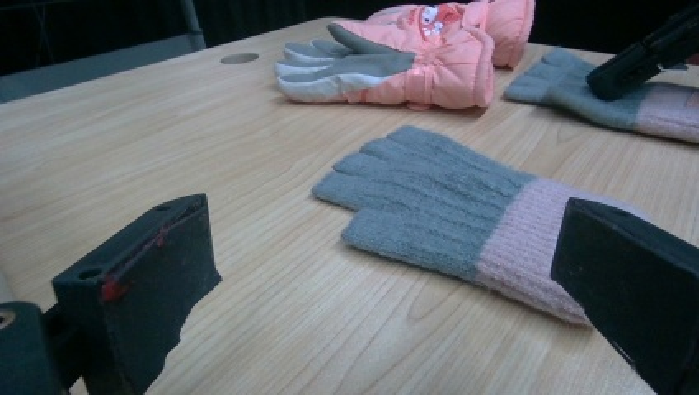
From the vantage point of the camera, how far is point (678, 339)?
0.061m

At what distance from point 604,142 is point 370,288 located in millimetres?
209

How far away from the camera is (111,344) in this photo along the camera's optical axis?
0.060m

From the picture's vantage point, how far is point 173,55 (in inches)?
60.79

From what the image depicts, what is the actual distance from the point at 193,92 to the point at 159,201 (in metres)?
0.194

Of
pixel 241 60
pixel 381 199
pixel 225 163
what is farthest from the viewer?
pixel 241 60

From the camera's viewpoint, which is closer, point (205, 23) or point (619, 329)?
point (619, 329)

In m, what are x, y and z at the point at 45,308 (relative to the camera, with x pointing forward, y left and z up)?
(0.156, 0.134, -0.049)

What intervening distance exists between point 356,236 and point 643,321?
12.3 centimetres

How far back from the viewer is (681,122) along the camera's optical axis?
24.7 centimetres

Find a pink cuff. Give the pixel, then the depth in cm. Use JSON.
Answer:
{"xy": [526, 242], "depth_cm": 15.4}

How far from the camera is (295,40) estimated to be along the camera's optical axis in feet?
1.733

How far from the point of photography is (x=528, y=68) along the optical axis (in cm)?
38.0

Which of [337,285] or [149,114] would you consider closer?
[337,285]

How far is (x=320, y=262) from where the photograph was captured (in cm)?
17.4

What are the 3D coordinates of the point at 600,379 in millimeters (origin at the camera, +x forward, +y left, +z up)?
(124, -88, -64)

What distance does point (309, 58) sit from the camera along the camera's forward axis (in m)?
0.358

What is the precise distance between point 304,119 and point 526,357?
239 millimetres
